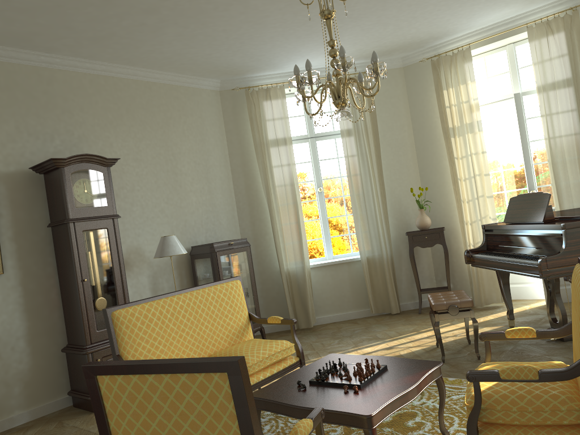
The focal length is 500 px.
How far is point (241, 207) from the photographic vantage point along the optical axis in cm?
711

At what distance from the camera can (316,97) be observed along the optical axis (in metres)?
7.53

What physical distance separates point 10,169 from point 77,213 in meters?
0.80

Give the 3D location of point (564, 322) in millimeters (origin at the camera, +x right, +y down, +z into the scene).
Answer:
(2609, 997, 4765)

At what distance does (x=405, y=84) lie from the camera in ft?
24.0

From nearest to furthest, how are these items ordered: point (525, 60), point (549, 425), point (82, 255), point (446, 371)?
point (549, 425), point (446, 371), point (82, 255), point (525, 60)

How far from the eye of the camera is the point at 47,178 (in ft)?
16.2

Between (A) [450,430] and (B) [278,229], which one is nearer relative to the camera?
(A) [450,430]

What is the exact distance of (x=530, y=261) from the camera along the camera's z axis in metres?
4.41

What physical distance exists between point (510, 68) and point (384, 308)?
143 inches

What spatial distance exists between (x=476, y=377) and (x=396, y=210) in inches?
201

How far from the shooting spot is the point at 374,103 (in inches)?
279

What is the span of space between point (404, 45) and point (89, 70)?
3.97 metres

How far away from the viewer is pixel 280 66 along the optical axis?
6.79 m

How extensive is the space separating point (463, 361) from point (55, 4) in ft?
15.6

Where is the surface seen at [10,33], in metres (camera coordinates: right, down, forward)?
(-2.58, -1.70, 4.64)

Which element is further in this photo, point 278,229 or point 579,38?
point 278,229

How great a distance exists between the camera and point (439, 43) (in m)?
6.82

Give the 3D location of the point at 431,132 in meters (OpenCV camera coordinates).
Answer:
(2.01, -1.20, 7.12)

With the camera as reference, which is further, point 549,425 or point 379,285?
point 379,285

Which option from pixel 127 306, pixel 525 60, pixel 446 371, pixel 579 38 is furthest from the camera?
pixel 525 60

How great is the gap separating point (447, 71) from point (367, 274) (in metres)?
2.96

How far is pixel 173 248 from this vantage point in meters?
5.52
